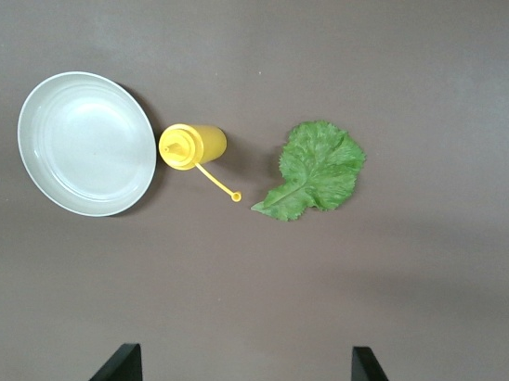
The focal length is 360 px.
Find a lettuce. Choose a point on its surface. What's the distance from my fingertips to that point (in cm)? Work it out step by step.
Where the fingertips would meet: at (249, 354), depth ≈ 16.4 cm
Lettuce: at (317, 171), depth ≈ 49.9 cm
Forward = object depth - fingertip depth = 49.9 - 16.4 = 33.5 cm
Right of the fingertips ≈ 7.1 cm
Down from the fingertips ≈ -13.2 cm
Total distance = sqrt(forward^2 + right^2 + down^2) = sqrt(33.5^2 + 7.1^2 + (-13.2)^2) = 36.7 cm
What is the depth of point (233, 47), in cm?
47.4
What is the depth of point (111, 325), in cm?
60.5
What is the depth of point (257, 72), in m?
0.480
